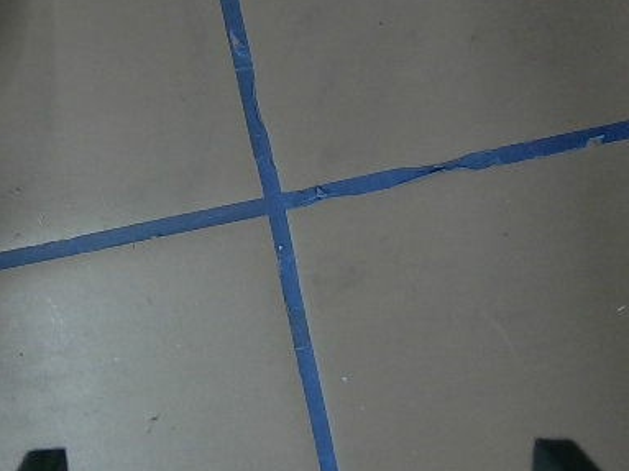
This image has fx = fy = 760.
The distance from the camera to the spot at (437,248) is 43.8 centimeters.
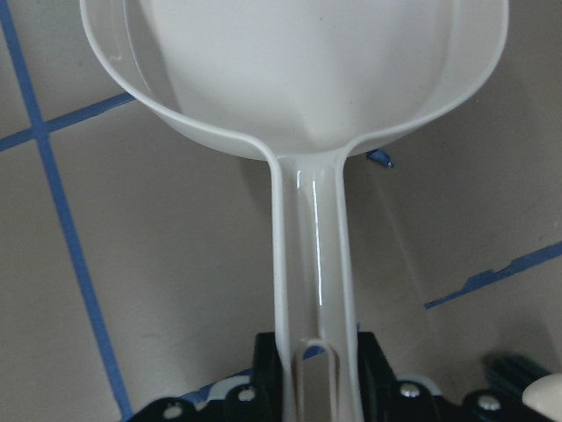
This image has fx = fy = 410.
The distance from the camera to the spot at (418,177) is 32.6 centimeters.
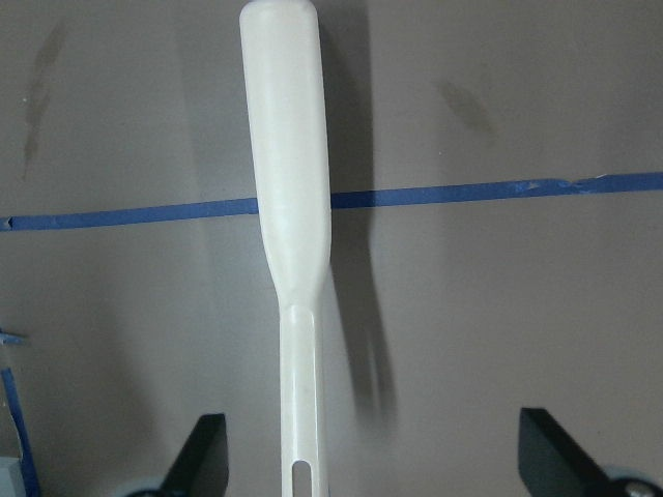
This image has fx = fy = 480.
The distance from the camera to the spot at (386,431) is 32.4 centimeters.
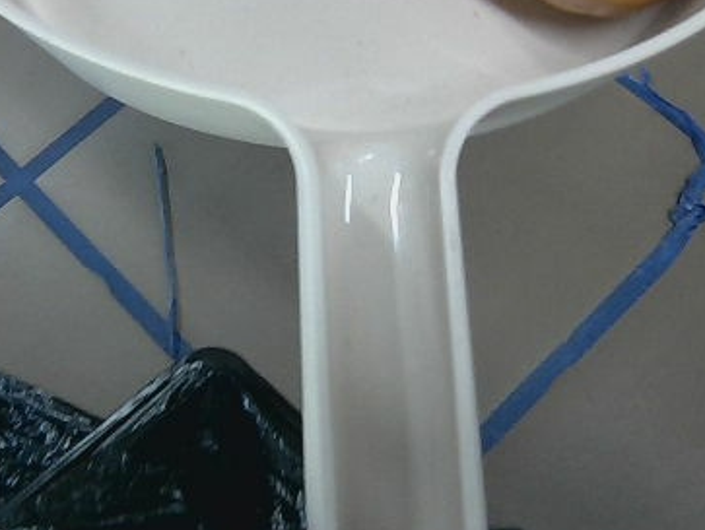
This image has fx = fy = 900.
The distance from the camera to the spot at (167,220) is 41.5 centimeters.
